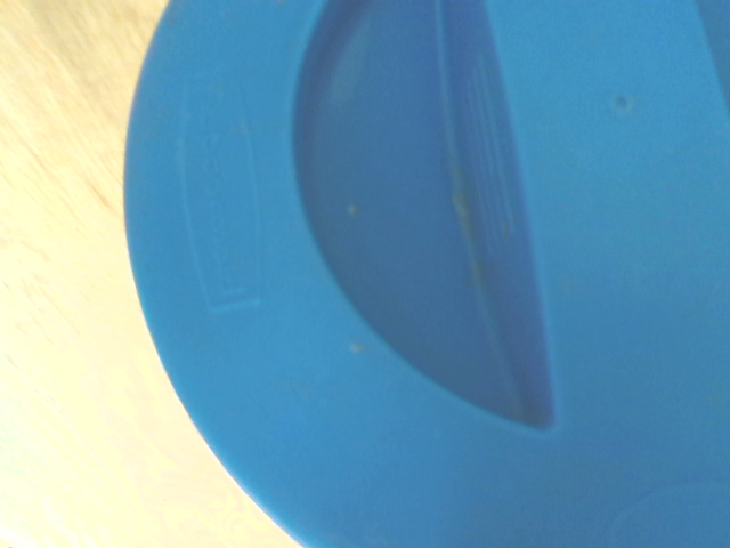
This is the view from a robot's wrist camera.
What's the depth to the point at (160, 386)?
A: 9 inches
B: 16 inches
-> B
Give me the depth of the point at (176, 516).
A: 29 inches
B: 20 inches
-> B
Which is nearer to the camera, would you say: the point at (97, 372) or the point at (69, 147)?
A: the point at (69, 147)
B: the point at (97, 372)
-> A
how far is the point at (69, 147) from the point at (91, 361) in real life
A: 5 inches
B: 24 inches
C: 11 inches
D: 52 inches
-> A
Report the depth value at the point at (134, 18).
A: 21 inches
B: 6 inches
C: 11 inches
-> C
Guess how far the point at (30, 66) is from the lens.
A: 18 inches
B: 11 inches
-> B
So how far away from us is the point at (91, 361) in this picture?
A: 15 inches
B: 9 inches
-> A
